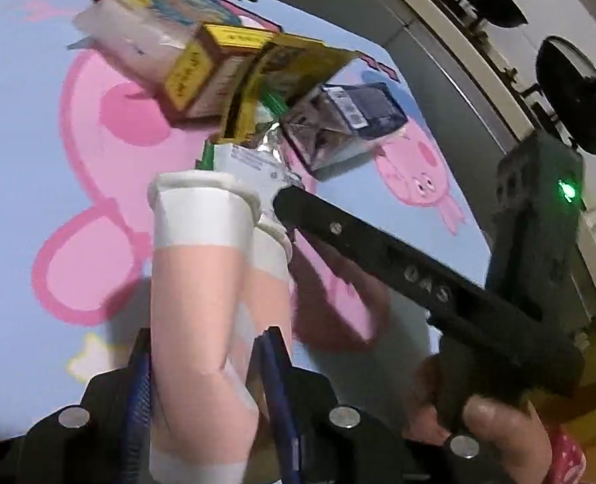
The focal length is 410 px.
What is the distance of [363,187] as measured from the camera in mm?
325

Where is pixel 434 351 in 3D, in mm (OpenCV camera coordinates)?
(109, 83, 299)

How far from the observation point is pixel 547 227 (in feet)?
0.519

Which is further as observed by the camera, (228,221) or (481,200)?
(481,200)

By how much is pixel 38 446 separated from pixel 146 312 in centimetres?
10.6

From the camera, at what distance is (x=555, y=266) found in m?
0.155

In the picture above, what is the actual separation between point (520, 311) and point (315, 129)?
0.175 metres

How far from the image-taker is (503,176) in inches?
8.90

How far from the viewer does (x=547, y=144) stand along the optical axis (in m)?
0.163

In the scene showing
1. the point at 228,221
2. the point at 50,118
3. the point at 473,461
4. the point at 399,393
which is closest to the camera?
the point at 473,461

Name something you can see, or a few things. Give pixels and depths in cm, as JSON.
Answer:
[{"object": "squashed pink-and-white paper cup", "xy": [196, 310], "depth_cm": 8.9}, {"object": "yellow-and-red box", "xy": [205, 78], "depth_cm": 19.2}]

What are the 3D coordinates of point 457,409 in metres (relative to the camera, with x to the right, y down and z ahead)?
(0.084, 0.082, 0.182)

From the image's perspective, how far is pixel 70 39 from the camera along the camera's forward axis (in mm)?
194

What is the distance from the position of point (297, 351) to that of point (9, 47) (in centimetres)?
22.9

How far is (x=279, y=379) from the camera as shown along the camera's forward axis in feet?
0.297

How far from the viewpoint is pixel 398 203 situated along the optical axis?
35.4 cm

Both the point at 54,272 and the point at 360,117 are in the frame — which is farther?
the point at 360,117

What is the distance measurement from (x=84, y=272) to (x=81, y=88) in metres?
0.107
